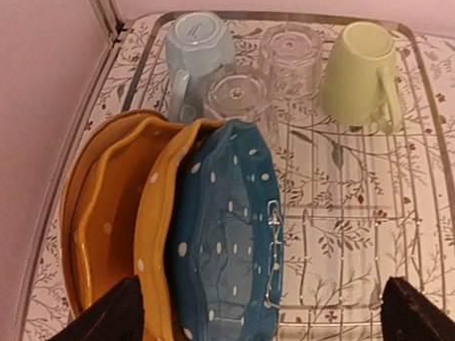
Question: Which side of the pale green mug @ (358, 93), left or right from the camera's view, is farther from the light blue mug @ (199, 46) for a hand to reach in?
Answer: right

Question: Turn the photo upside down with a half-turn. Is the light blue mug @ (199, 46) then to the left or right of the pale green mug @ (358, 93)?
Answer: right

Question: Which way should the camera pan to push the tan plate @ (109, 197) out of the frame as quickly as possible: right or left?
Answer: right

